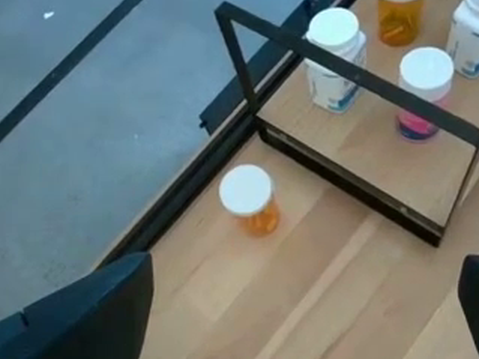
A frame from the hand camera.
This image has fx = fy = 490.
> An arrow drawn on the photo from the white cap at pixel x=247, y=181 to the pink bottle at pixel x=427, y=68 points which way horizontally, right or left?
right
> Is a small leftward camera yaw a good way to centre the pink bottle at pixel x=427, y=68?
no
